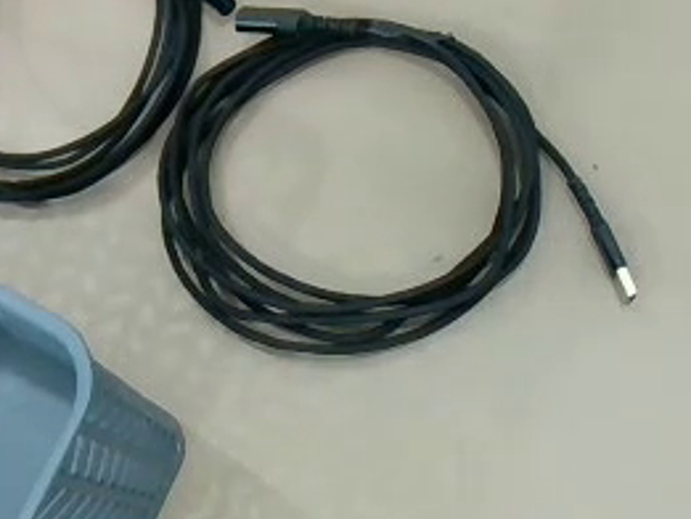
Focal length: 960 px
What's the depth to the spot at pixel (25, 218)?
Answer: about 43.3 cm
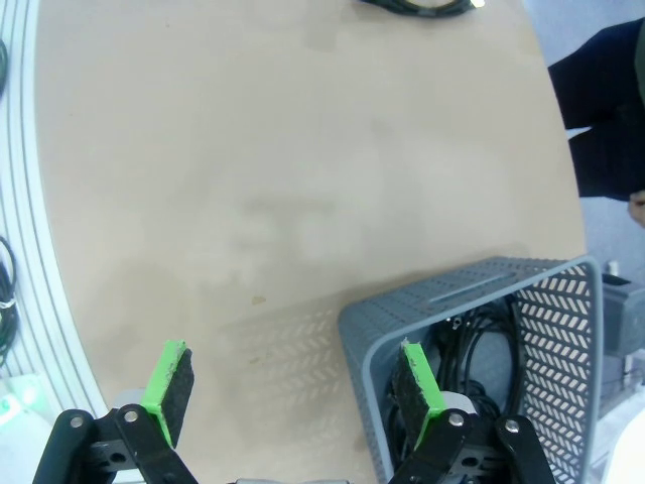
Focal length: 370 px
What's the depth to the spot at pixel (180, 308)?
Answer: about 32.0 cm
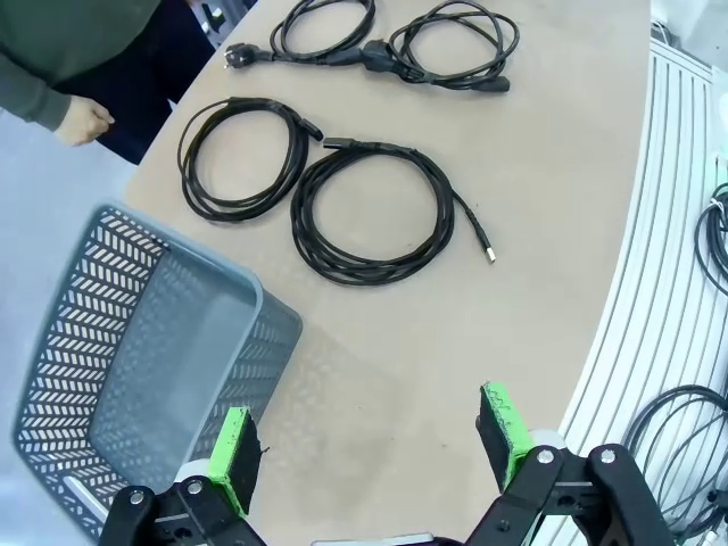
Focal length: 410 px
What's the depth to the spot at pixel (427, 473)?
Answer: about 35.7 cm
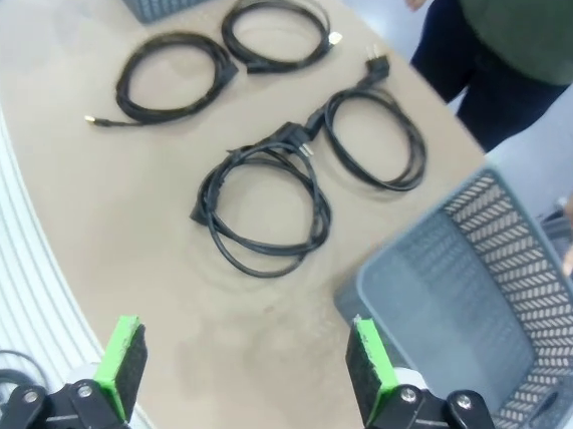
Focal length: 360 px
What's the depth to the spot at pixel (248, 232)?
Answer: about 43.2 cm
